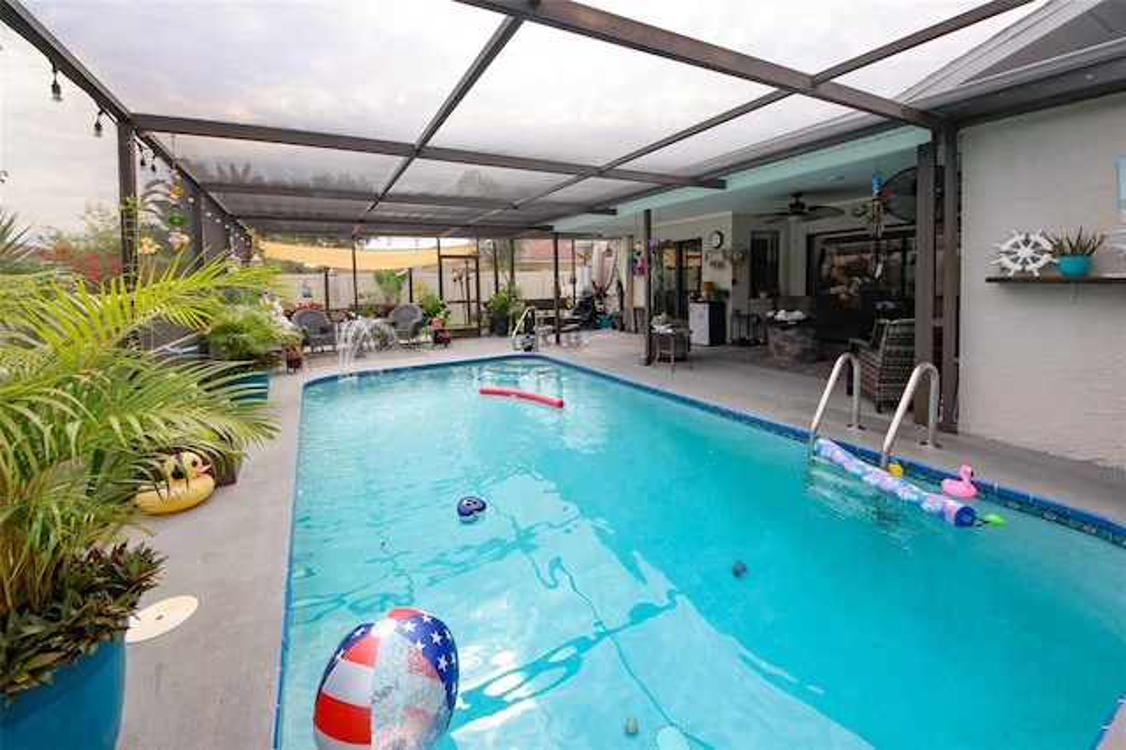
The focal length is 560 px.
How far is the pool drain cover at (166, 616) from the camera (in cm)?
268.9
